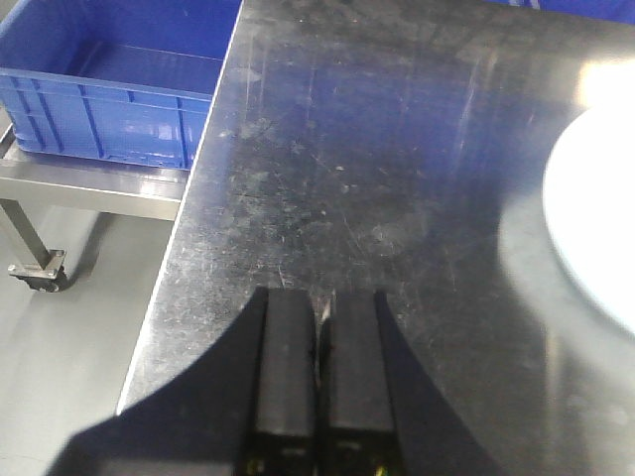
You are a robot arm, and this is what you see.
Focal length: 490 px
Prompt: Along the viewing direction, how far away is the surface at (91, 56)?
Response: The surface at (91, 56) sits about 101.7cm away.

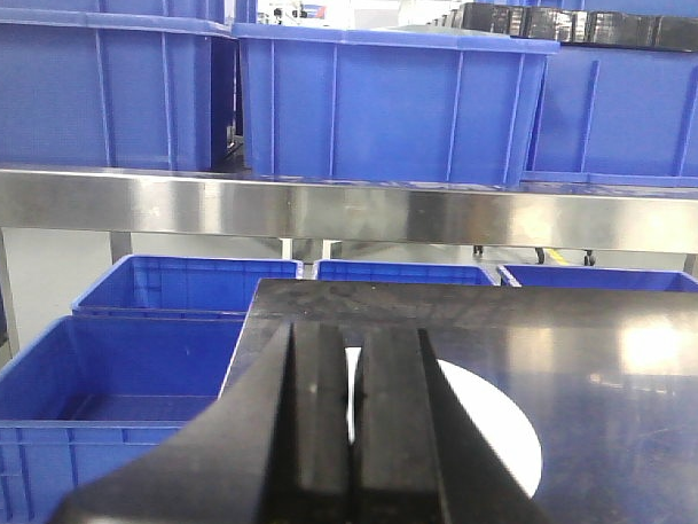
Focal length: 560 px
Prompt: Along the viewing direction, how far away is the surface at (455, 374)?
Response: The surface at (455, 374) sits about 41.5cm away.

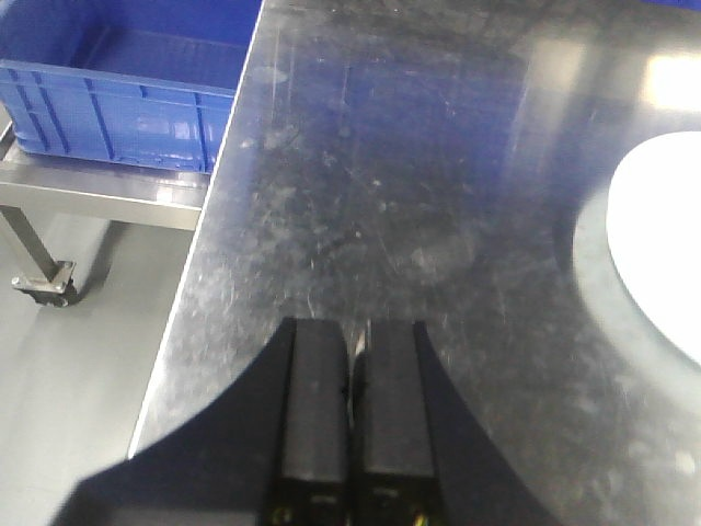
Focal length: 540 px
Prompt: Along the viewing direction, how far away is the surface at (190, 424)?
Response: The surface at (190, 424) sits about 8.0cm away.

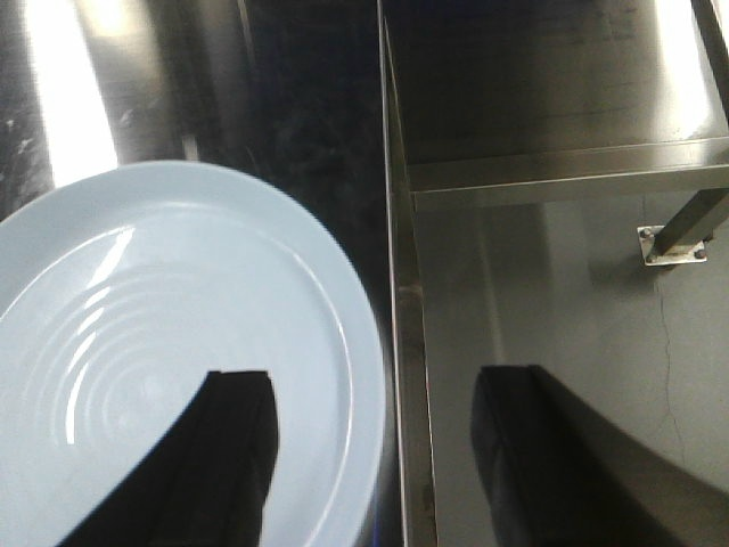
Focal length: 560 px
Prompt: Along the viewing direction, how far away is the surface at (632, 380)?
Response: The surface at (632, 380) sits about 96.5cm away.

